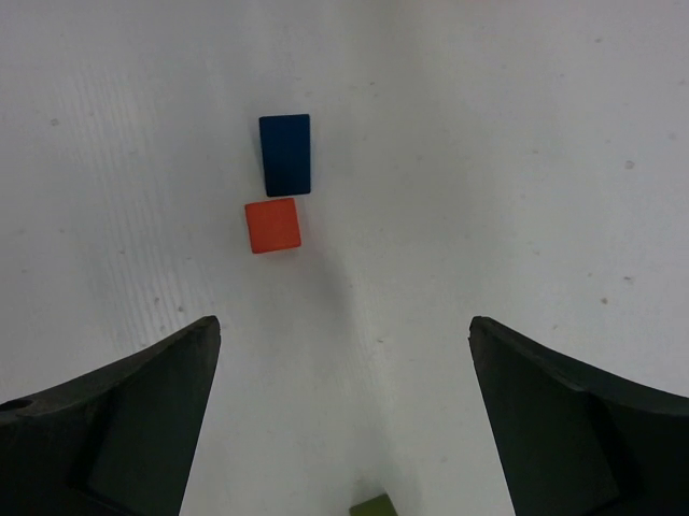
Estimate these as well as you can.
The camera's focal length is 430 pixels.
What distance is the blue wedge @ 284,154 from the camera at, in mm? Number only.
256
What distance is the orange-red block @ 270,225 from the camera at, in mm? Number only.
240
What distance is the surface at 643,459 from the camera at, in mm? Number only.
62
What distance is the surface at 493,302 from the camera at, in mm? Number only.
291
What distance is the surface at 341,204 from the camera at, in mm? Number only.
270
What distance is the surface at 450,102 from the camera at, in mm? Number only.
278
